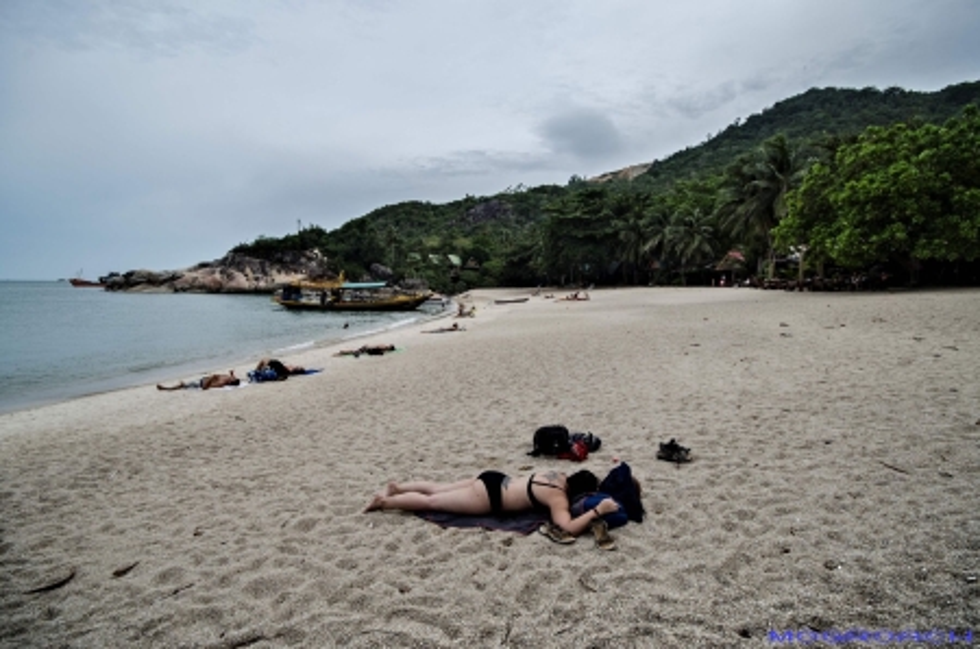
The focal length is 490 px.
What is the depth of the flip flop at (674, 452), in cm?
516.8
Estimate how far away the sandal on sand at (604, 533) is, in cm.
361.5
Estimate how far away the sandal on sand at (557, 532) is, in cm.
377.1
